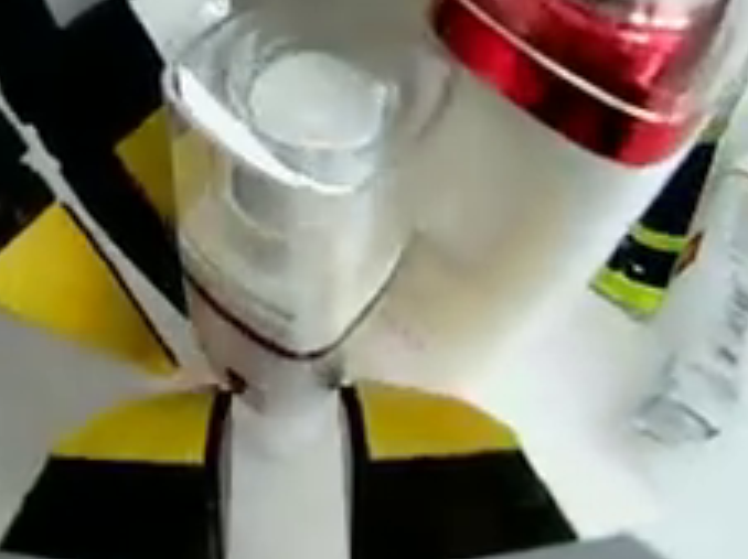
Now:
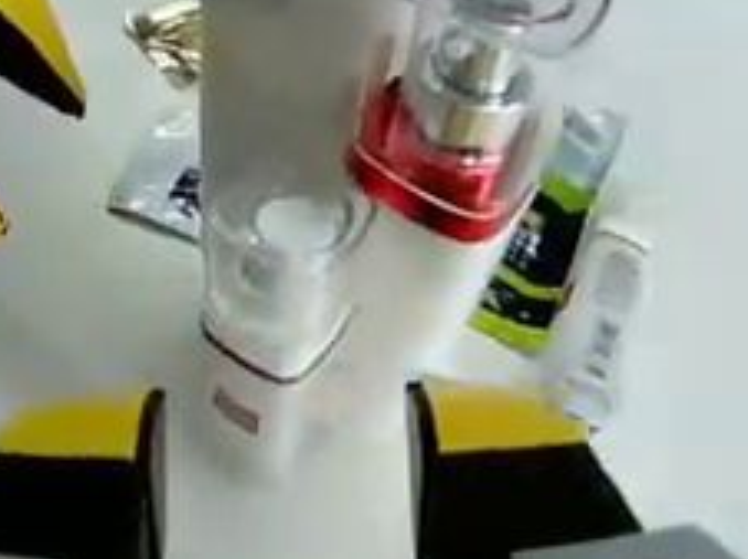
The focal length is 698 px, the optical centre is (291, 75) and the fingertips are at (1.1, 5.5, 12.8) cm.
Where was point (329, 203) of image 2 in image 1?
[377, 71]
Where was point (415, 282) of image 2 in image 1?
[530, 205]
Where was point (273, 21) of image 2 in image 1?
out of view
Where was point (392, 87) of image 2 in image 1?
out of view
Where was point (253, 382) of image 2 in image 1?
[252, 350]
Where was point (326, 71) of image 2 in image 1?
out of view
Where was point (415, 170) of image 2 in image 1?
[544, 28]
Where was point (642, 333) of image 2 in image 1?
out of view
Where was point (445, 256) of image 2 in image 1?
[583, 170]
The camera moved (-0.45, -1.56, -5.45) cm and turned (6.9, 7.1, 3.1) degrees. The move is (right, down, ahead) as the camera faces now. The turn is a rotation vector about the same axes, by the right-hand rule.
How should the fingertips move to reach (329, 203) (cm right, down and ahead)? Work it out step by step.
Match in image 1: (377, 71)
Lens distortion: small
Without the rotation = (377, 71) rotated by (-6.9, -7.1, -3.1) degrees = (292, 153)
Parallax in y = 153 - 203 = -50 px
Pixels from centre = 153 - 75 = 78 px
Depth = (focal length × move down - pixels from centre × move ahead) / parallax = (698 × (-1.56) - 78 × (-5.45)) / (-50) = (-1088.88 - (-425.1)) / (-50) = -663.78 / (-50) = 13.3 cm
Right of the camera = (x - centre x) × depth / focal length = (329 - 291) × 13.3 / 698 = 0.7 cm
Down from the camera = (y - centre y) × depth / focal length = (203 - 75) × 13.3 / 698 = 2.4 cm
Offset = (right, down, depth) - fingertips = (0.7, 2.4, 13.3) - (1.1, 5.5, 12.8) = (-0.4, -3.1, 0.5) cm
Between the fingers? no
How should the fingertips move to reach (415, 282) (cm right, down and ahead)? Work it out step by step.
Match in image 1: (530, 205)
Lens distortion: too large to triangulate
Depth ≈ 14.3 cm
Right of the camera ≈ 2.6 cm
Down from the camera ≈ 4.4 cm
Offset = (right, down, depth) - fingertips = (2.6, 4.4, 14.3) - (1.1, 5.5, 12.8) = (1.5, -1.1, 1.5) cm
Between the fingers? no
